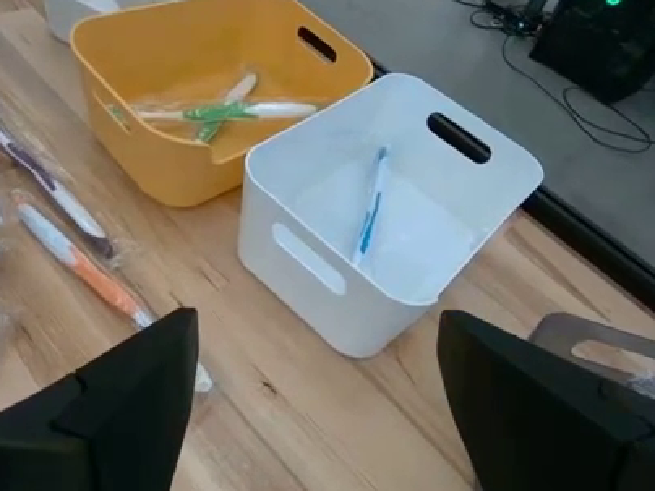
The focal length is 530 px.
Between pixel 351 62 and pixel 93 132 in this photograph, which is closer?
pixel 93 132

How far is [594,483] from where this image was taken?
0.067 m

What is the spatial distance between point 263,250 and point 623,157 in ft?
8.110

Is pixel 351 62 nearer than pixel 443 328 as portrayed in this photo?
No

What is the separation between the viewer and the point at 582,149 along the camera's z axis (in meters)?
2.337

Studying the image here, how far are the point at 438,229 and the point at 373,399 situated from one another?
0.161m

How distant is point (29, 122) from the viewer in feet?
1.240

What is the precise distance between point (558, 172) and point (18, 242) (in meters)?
2.181

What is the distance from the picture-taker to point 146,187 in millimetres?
359

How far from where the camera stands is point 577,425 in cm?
6.9

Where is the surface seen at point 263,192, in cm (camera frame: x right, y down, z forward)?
(-3.7, -3.0, 29.8)

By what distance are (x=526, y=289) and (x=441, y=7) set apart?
2749mm

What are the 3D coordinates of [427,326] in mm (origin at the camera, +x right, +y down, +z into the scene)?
(68, 56, 378)

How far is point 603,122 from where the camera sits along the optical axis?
8.325ft

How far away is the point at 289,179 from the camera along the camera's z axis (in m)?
0.376

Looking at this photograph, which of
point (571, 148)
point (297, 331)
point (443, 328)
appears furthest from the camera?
point (571, 148)

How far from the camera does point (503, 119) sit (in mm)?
2309

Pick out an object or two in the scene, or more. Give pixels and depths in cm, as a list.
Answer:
- orange bin (221, 93): 45.9 cm
- white bin (389, 214): 42.3 cm
